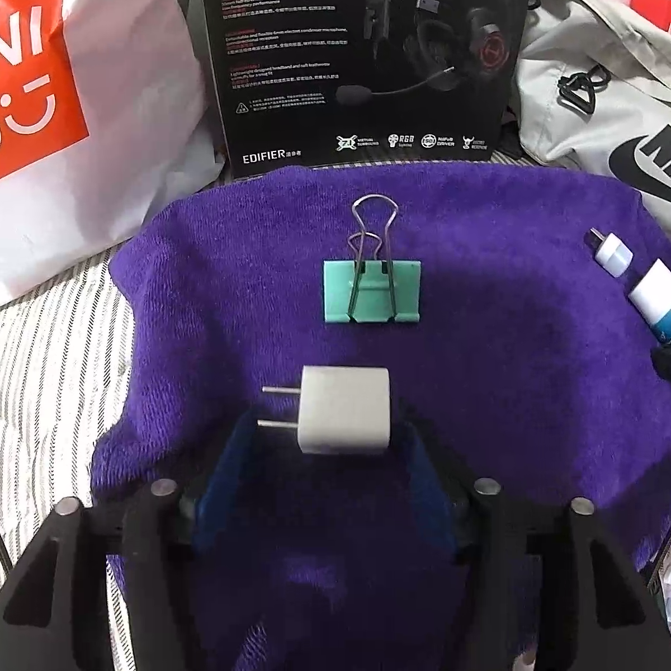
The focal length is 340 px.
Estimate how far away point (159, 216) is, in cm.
14.3
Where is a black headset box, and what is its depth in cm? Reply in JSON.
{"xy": [363, 45], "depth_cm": 14.9}
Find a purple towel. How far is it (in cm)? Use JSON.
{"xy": [525, 364], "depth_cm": 13.6}
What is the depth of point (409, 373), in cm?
13.5
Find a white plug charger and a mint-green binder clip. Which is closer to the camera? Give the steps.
White plug charger: at (346, 417), depth ≈ 10.1 cm
Mint-green binder clip: at (372, 291), depth ≈ 14.1 cm
Compare the depths: 10.1 < 14.1
Closer: white plug charger
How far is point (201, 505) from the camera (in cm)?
6.8
